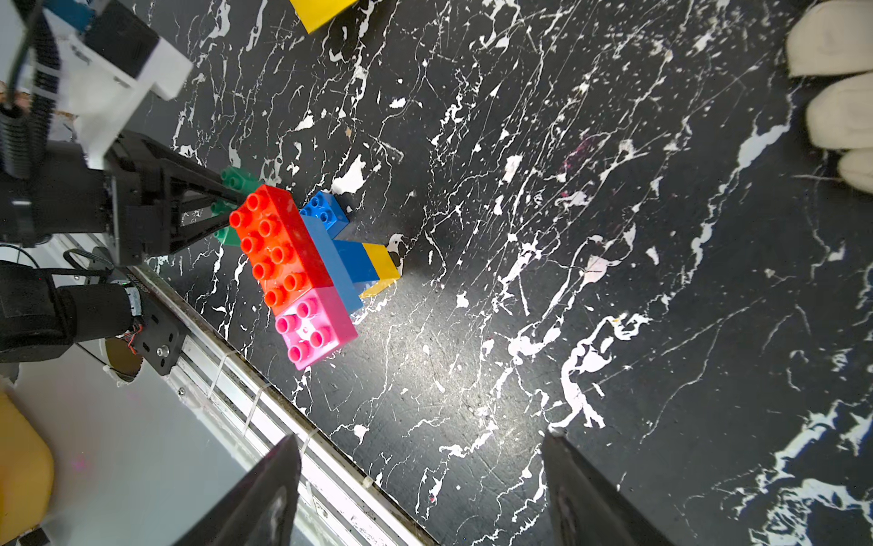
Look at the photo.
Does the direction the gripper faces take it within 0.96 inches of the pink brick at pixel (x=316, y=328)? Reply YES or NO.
NO.

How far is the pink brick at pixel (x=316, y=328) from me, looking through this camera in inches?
6.3 inches.

